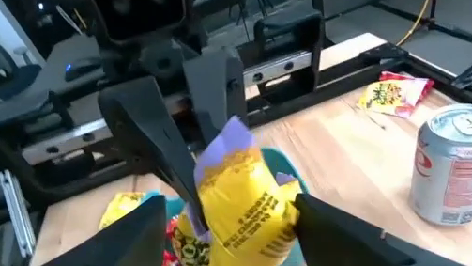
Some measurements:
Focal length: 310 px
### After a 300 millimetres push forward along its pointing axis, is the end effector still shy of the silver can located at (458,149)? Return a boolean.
false

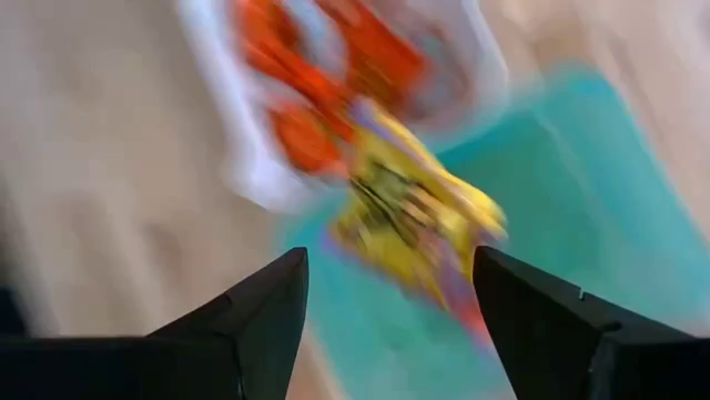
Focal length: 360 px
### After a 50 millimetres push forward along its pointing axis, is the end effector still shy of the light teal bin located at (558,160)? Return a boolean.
true

